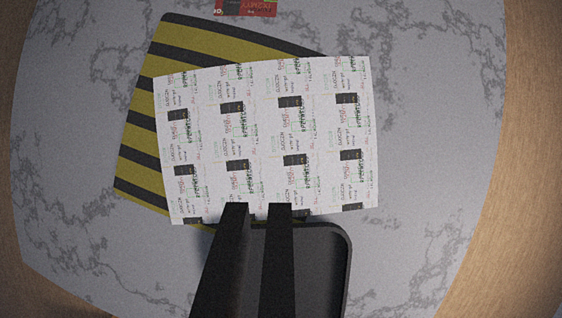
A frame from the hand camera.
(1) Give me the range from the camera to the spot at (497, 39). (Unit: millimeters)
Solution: 304mm
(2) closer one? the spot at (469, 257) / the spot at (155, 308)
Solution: the spot at (155, 308)
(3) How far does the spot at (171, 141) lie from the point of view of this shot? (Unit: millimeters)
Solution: 316mm
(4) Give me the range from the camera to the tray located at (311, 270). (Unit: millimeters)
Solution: 343mm
